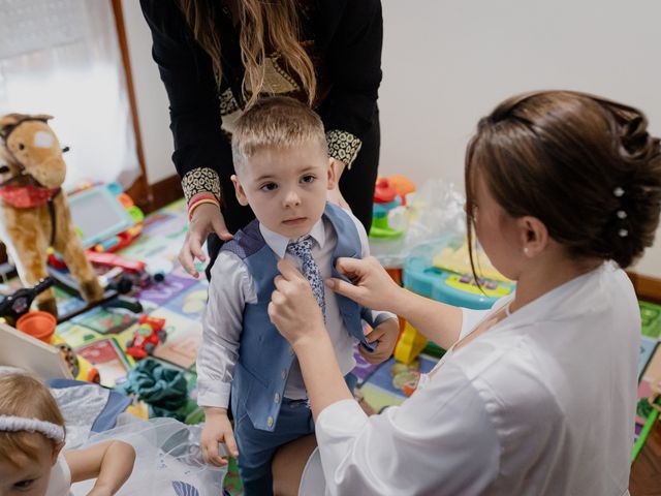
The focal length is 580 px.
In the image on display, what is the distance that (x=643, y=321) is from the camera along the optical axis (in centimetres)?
225

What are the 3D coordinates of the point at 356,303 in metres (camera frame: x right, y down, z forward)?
(0.05, 0.10, 1.09)

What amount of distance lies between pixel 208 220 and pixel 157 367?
89cm

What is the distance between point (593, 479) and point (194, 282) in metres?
2.06

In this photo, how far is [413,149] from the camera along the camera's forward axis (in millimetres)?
2789

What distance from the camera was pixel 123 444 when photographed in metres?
1.21

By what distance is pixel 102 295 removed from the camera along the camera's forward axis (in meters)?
2.39

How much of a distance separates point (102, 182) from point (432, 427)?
8.25 ft

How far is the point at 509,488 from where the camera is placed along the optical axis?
0.70 meters

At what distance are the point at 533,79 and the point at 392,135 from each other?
717 mm

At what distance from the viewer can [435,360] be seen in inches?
81.3

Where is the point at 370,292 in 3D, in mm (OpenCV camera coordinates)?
(72, 82, 1050)

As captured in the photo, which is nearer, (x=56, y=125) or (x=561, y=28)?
(x=561, y=28)

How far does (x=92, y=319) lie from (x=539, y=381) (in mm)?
2078

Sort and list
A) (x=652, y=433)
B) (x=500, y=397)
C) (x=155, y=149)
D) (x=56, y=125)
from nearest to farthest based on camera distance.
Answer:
(x=500, y=397), (x=652, y=433), (x=56, y=125), (x=155, y=149)

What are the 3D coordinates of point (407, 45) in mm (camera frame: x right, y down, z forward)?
(349, -916, 2621)

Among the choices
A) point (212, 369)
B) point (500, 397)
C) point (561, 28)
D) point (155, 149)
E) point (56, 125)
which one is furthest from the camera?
point (155, 149)

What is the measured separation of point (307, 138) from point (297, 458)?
0.65 meters

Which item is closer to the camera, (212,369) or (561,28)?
(212,369)

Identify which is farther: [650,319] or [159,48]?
[650,319]

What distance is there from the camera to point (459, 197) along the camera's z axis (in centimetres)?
246

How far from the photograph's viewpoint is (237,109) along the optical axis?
123 centimetres

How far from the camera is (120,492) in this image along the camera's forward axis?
4.01ft
